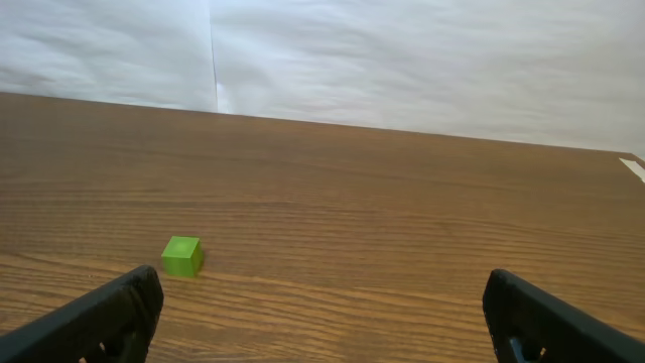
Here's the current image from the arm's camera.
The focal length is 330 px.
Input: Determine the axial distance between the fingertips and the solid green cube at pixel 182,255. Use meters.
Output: Roughly 0.155 meters.
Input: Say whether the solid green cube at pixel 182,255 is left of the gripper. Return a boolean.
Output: true
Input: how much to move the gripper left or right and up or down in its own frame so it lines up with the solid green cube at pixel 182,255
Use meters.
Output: 0.128 meters to the left, 0.123 meters down.
